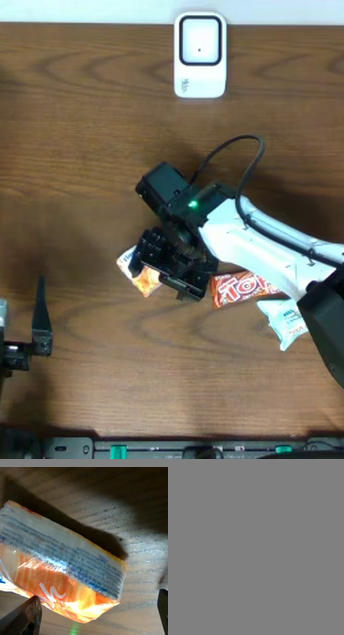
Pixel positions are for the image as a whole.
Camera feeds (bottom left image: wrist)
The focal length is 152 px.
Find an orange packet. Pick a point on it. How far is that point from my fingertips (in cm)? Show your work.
Where the fingertips would meet: pixel (94, 605), depth ≈ 9.5 cm
Orange packet: pixel (50, 565), depth ≈ 7.1 cm
Ahead = object depth − fingertip depth = 7.1 − 9.5 = -2.4 cm
Right of the fingertips ≈ -2.1 cm
Down from the fingertips ≈ -2.8 cm
Total distance = √(ahead² + right² + down²) = √((-2.4)² + (-2.1)² + (-2.8)²) = 4.2 cm
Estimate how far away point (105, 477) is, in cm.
6.2
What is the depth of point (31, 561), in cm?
7.1
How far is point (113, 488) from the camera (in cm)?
6.4
